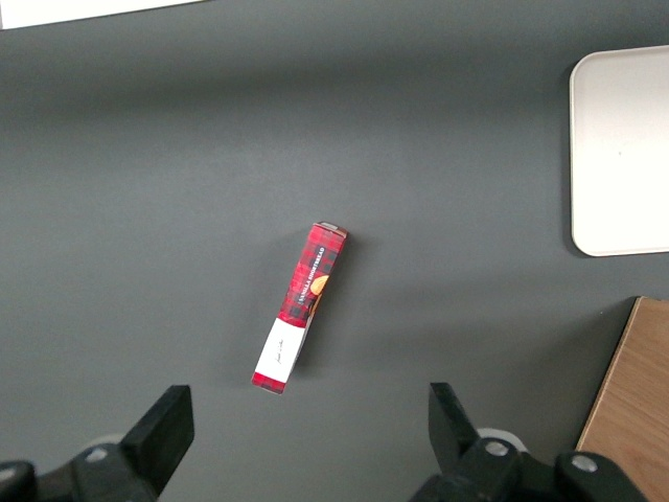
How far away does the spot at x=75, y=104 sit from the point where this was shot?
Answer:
Somewhere near 54.2 centimetres.
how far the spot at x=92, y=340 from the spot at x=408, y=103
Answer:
My estimate is 55.1 centimetres.
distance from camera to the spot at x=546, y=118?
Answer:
Roughly 52.5 centimetres.
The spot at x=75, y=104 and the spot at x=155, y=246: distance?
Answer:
21.6 centimetres
